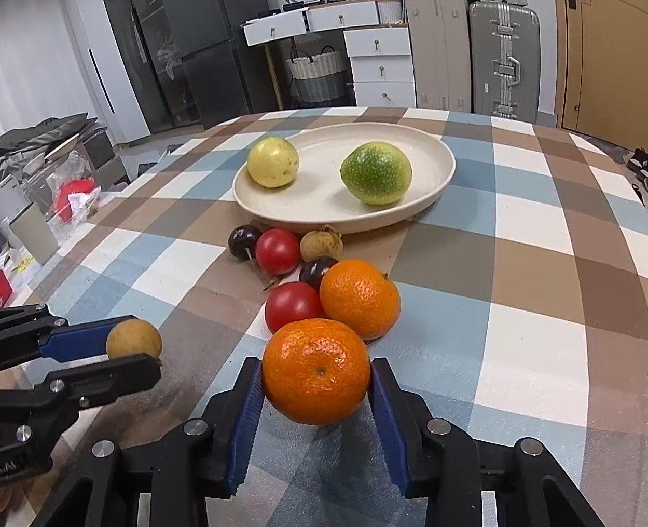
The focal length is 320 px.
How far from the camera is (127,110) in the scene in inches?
95.67

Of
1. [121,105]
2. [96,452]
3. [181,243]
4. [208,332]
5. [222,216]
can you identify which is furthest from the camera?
[121,105]

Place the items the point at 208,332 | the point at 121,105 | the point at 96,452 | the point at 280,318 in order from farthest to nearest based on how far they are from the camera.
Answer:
1. the point at 121,105
2. the point at 208,332
3. the point at 280,318
4. the point at 96,452

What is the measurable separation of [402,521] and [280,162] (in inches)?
10.63

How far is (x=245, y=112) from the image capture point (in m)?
1.969

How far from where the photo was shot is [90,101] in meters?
2.381

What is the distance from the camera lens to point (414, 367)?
0.146 meters

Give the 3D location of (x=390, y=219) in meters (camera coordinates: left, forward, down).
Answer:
(-0.044, 0.207, -0.029)

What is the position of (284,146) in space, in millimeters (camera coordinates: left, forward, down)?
(35, 272, -106)

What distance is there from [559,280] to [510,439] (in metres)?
0.114

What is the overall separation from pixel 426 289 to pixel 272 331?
0.303 ft

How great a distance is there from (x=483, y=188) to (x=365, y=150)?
11.8 cm

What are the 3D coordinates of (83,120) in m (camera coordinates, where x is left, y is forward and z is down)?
(1.297, 1.245, -0.820)

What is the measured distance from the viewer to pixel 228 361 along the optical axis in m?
0.167

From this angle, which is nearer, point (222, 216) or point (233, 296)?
point (233, 296)

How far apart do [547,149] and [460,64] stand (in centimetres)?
131.5

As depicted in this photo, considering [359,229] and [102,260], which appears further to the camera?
[102,260]

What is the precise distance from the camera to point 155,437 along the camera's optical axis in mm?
135

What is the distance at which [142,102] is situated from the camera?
7.578 feet

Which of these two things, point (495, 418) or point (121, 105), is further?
point (121, 105)

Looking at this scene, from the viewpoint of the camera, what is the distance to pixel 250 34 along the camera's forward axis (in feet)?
4.983

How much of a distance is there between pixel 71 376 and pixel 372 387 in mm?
121

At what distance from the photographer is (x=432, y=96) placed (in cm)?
143.1
